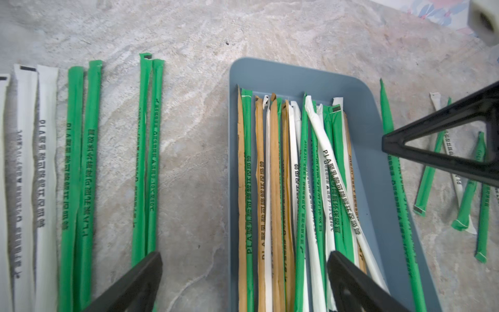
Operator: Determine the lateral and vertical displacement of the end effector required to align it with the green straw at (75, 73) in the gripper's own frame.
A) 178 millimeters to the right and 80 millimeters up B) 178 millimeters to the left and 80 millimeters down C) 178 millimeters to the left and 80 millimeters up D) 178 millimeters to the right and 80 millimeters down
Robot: C
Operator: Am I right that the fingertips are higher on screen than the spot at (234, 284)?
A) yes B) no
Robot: A
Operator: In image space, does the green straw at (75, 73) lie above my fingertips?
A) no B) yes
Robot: B
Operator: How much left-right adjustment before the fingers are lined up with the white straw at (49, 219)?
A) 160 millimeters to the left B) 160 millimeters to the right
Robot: A
